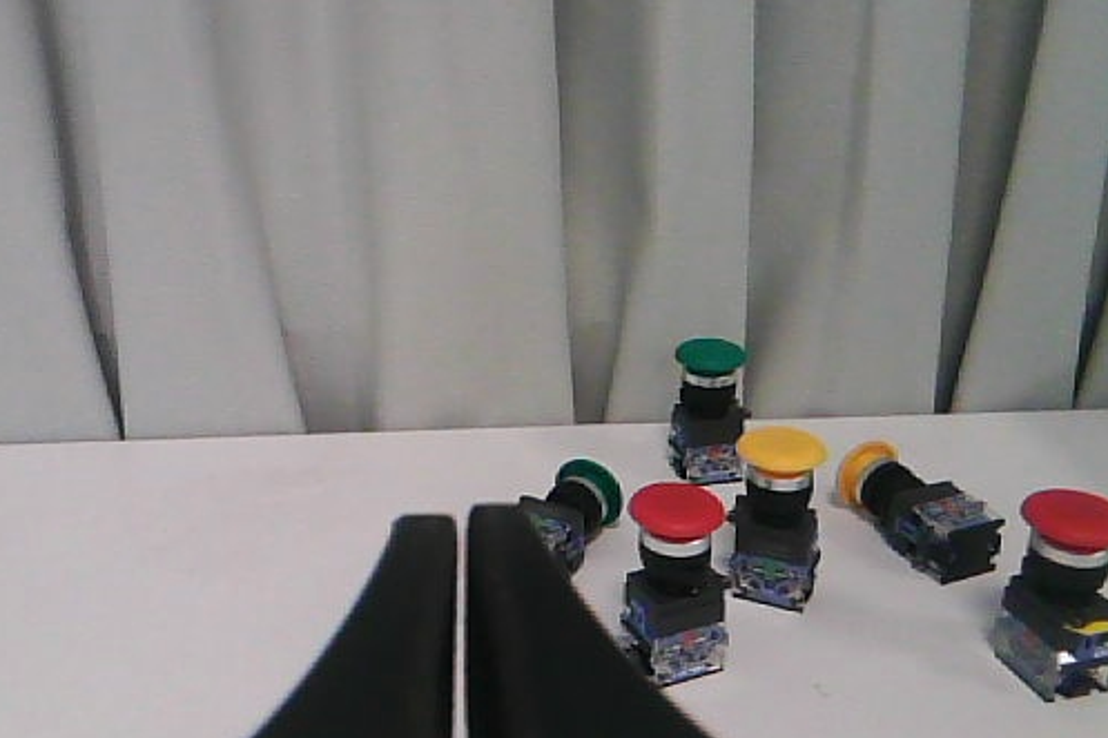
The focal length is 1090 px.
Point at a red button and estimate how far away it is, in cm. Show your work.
Pixel: (674, 511)
Endpoints: (629, 511), (723, 511)
Size in pixels = 723 - 629 = 94 px
Real size ≈ 3.7 cm
Depth = focal length * real size / size in pixels = 1090 * 3.7 / 94 = 42.9 cm
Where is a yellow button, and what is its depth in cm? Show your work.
Pixel: (779, 449)
Endpoints: (739, 451), (825, 451)
Size in pixels = 825 - 739 = 86 px
Real size ≈ 3.7 cm
Depth = focal length * real size / size in pixels = 1090 * 3.7 / 86 = 46.9 cm
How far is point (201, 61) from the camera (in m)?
0.587
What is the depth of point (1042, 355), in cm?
66.8
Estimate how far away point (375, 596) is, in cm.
9.6
